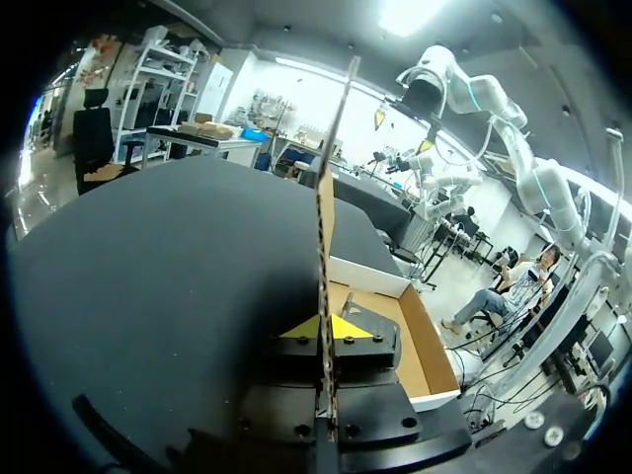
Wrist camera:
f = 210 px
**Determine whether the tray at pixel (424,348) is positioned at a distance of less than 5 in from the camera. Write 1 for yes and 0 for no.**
0

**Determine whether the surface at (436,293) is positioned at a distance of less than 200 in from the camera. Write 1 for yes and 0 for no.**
1

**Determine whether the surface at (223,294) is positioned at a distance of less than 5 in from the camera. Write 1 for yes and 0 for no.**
0

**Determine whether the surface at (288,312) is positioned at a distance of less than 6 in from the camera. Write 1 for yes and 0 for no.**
0

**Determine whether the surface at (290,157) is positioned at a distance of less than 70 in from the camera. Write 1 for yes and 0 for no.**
0

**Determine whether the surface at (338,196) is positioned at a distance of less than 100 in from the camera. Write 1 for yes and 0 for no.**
1

